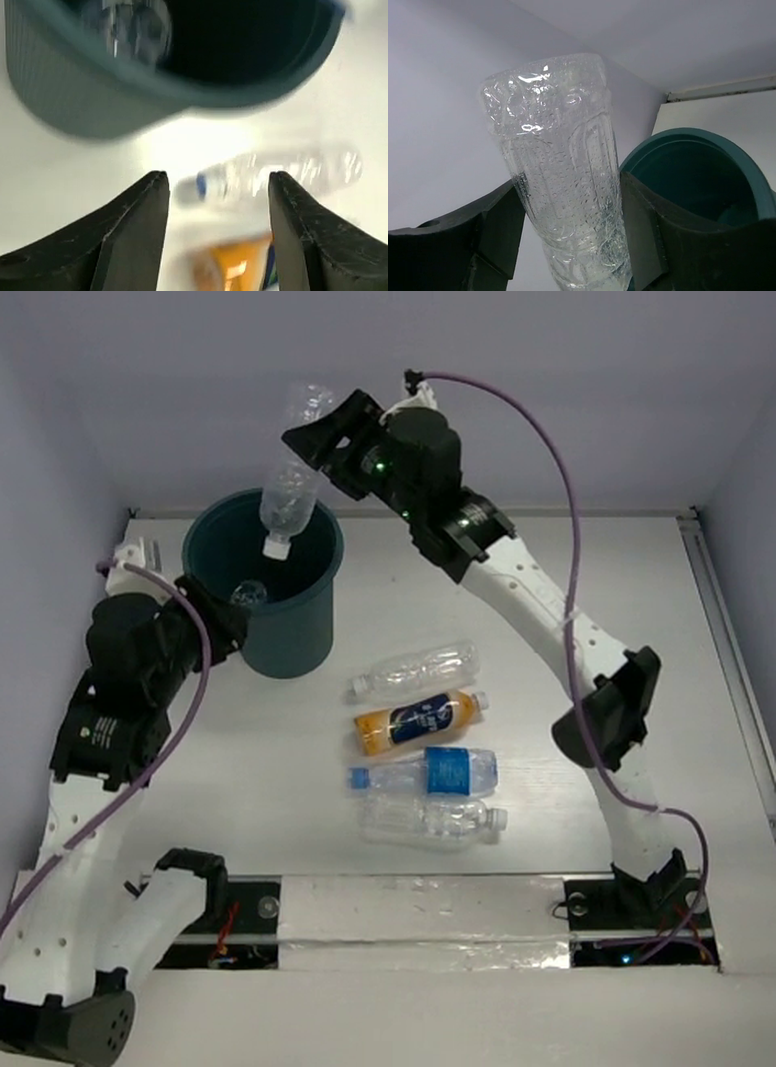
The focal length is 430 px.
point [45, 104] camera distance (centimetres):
36.0
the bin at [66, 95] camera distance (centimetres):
30.3
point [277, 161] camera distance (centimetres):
53.5
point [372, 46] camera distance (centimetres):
67.8
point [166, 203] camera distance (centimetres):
15.0
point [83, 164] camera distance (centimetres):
43.4
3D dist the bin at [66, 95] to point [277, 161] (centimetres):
30.6
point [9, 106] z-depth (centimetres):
41.6
